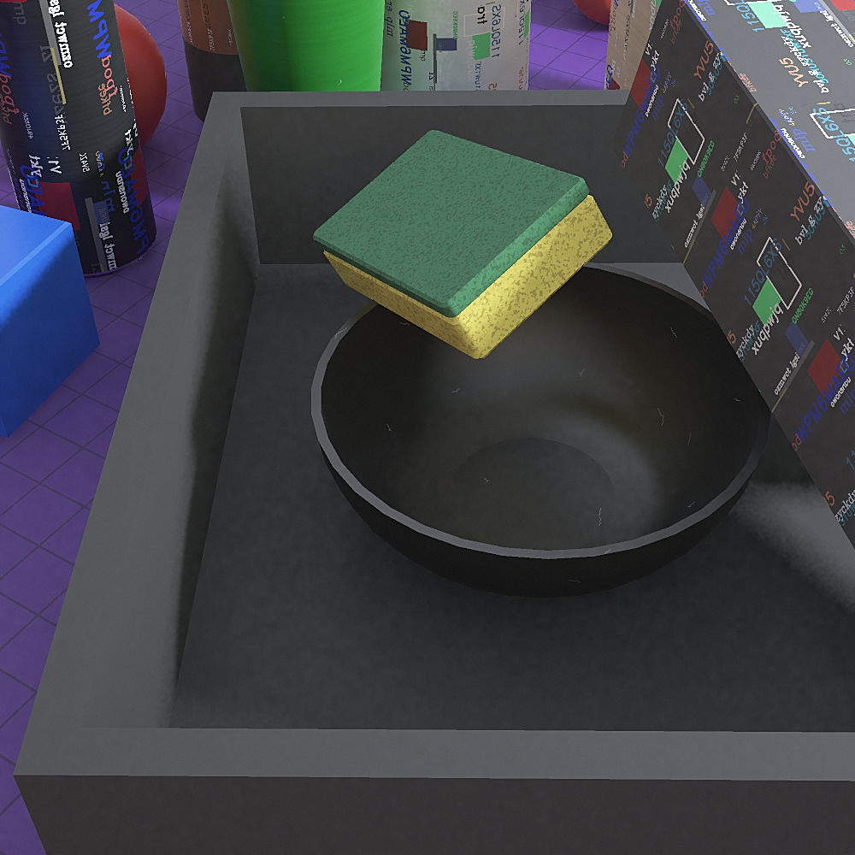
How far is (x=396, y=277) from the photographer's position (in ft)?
1.277

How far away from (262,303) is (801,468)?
0.711 feet

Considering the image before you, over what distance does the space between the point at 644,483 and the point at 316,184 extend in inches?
7.14

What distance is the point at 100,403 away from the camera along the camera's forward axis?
0.474 m

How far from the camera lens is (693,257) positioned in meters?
0.401

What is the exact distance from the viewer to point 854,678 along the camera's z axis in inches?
14.74

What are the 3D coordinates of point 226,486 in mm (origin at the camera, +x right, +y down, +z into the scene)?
(-69, 20, 437)

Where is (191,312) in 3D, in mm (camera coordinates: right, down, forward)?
(-73, -35, 396)

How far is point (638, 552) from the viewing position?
0.348m

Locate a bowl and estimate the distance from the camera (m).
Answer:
[544,437], 0.447 m

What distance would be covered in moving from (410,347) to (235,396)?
0.072m

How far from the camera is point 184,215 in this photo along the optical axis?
1.412 ft

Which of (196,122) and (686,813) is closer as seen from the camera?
(686,813)

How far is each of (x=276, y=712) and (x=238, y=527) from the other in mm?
75

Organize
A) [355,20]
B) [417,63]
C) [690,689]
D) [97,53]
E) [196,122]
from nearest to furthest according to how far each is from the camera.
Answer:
[690,689] < [97,53] < [355,20] < [417,63] < [196,122]

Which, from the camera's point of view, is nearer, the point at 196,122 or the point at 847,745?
the point at 847,745

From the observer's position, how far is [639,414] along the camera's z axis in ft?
1.449

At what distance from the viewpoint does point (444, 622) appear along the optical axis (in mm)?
392
